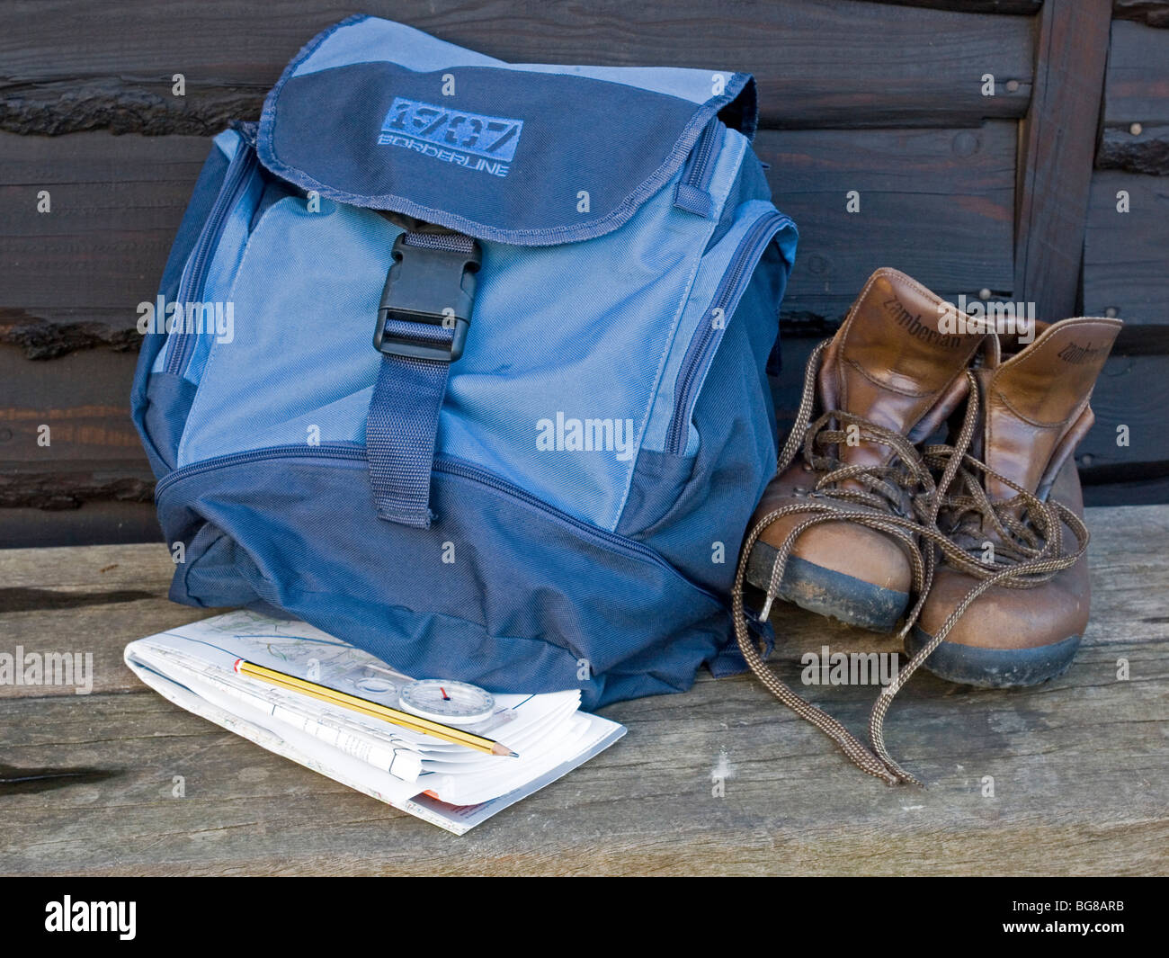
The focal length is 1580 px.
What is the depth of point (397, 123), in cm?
97.6
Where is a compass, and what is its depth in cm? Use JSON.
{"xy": [447, 701], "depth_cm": 89.2}
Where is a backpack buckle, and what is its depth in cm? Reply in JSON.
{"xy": [428, 296], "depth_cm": 94.3}
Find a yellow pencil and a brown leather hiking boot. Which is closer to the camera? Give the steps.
Yellow pencil: pixel (373, 708), depth ≈ 87.6 cm
Brown leather hiking boot: pixel (1015, 518), depth ≈ 97.8 cm
Compare the depths: 87.6 < 97.8
Closer: yellow pencil
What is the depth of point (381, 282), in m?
0.972
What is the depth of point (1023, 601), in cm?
92.4
